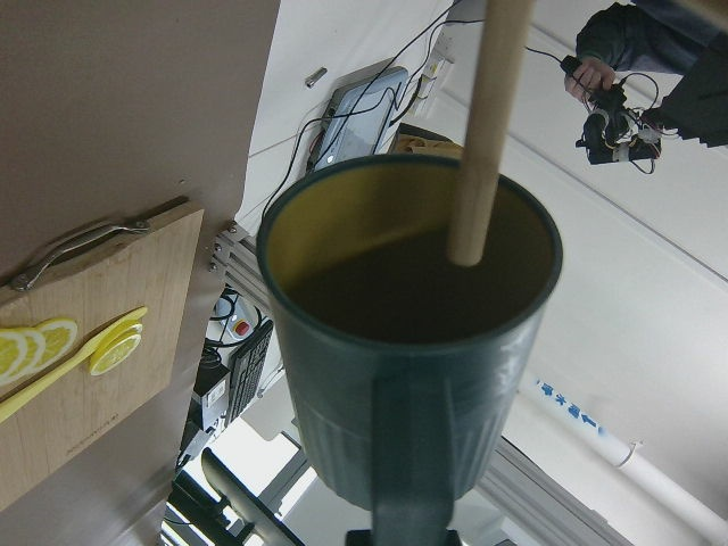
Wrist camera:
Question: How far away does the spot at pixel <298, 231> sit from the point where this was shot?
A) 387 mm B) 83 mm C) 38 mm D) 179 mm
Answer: D

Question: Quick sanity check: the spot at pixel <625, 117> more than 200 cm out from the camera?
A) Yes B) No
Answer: B

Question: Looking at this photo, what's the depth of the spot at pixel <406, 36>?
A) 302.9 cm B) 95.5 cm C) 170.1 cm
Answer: B

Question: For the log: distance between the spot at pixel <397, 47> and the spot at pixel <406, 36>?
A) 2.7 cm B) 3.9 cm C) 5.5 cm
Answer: A

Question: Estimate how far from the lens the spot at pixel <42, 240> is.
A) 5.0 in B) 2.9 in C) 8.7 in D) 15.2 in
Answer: D

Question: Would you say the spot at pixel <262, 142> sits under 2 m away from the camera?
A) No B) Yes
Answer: B

